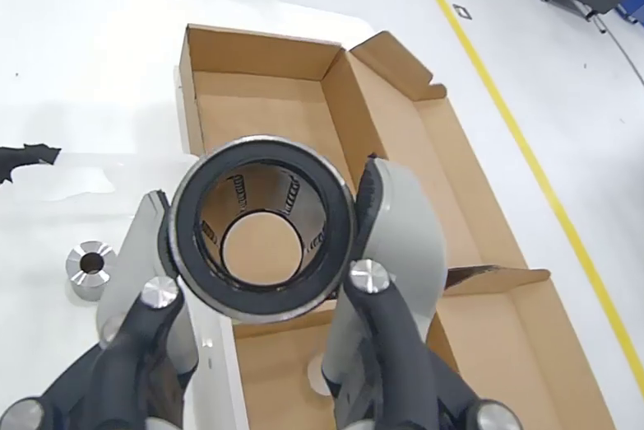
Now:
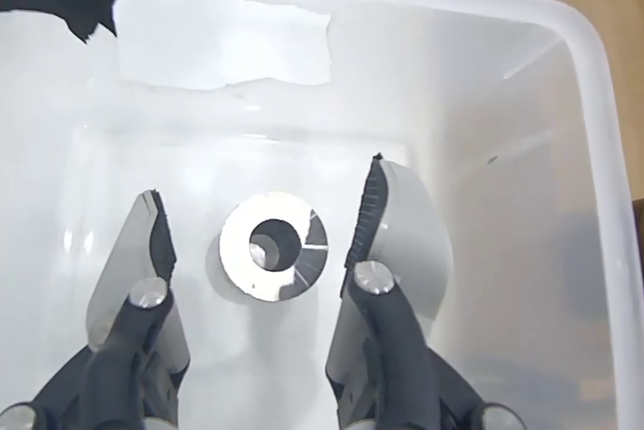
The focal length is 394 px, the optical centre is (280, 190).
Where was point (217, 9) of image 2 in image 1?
[55, 170]
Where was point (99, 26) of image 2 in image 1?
[4, 180]
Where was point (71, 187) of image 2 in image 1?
out of view
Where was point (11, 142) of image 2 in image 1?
out of view
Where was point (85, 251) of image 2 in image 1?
out of view
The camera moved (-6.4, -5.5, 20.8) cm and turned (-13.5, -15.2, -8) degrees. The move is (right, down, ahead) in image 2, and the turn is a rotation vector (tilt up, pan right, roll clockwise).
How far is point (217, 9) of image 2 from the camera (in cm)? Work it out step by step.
In image 1: (55, 170)
Lens distortion: small
Corrected for the turn = (55, 170) rotated by (13.5, 15.2, 8) degrees = (182, 58)
Shift in y = 58 - 9 = 49 px
Pixels from centre = 58 - 190 = -132 px
Depth = (focal length * move down - pixels from centre * move ahead) / shift = (394 * (-5.5) - (-132) * 20.8) / 49 = (-2167 - (-2745.6)) / 49 = 578.6 / 49 = 11.8 cm
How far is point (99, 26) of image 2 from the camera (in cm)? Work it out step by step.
In image 1: (4, 180)
Lens distortion: too large to triangulate
Estimated depth ≈ 11.8 cm
